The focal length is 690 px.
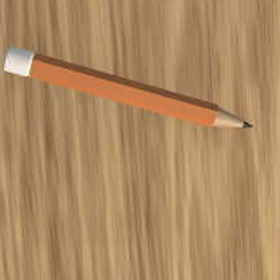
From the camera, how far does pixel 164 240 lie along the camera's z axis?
32.0cm

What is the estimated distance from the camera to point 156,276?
32.3cm

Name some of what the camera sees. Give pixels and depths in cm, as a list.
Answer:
- pencil (117, 89): 29.9 cm

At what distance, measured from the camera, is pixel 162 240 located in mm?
320

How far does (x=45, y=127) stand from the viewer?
1.018ft
